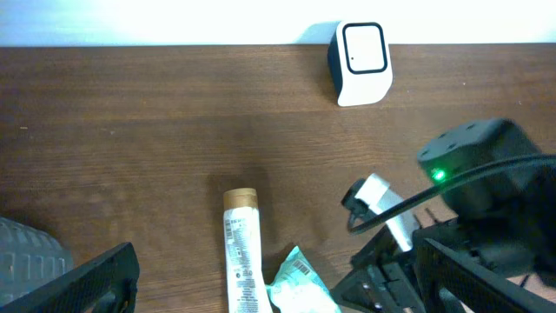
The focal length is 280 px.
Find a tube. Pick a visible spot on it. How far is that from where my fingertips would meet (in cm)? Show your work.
Where the fingertips would meet: at (276, 257), depth ≈ 9.5 cm
Tube: at (248, 296), depth ≈ 34.7 cm
Forward = object depth − fingertip depth = 34.7 − 9.5 = 25.2 cm
Right of the fingertips ≈ -3.8 cm
Down from the fingertips ≈ 13.9 cm
Distance = √(forward² + right² + down²) = √(25.2² + (-3.8)² + 13.9²) = 29.0 cm
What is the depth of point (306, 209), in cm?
43.5
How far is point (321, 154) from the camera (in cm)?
47.1
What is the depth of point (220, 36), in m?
0.507
